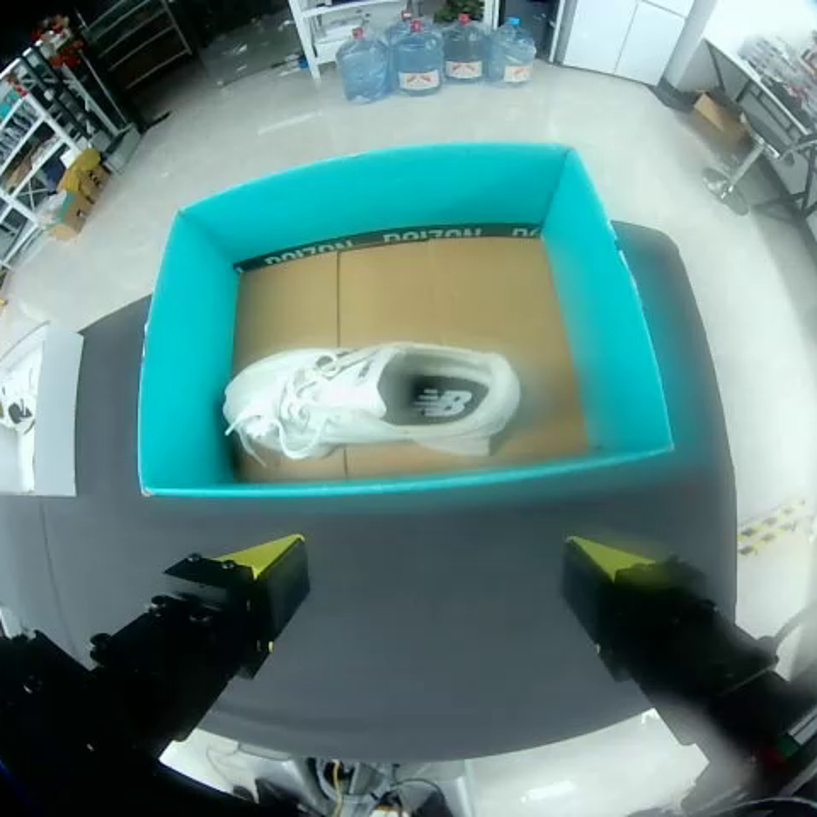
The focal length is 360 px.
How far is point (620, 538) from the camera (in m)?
0.35
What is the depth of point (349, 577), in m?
0.35
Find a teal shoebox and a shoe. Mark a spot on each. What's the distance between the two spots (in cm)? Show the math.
Teal shoebox: pixel (404, 194), depth: about 31.7 cm
Shoe: pixel (302, 404), depth: about 27.8 cm
Gap in the image plane: about 22.8 cm
Depth gap = 31.7 - 27.8 = 3.9 cm
Total distance = sqrt(gap in the image plane^2 + depth gap^2) = sqrt(22.8^2 + 3.9^2) = 23.1 cm
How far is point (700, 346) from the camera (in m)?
0.38
